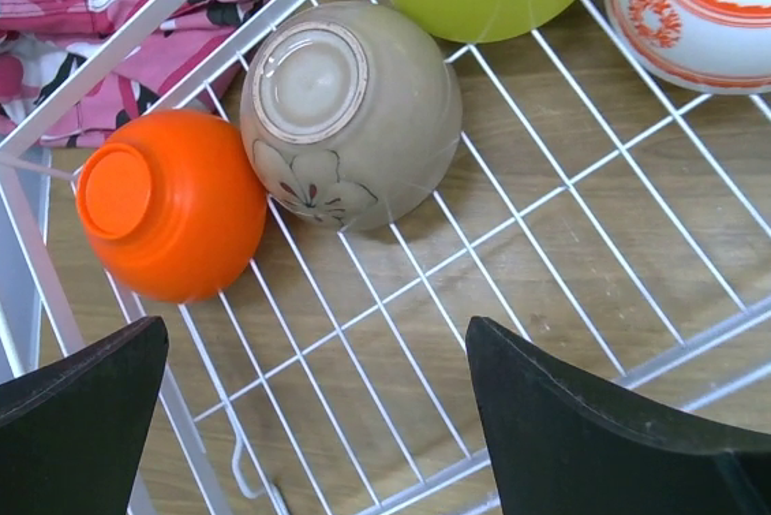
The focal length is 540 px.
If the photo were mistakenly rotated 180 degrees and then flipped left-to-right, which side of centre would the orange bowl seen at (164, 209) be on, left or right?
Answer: left
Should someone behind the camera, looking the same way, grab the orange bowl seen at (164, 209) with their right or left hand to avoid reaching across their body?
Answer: left
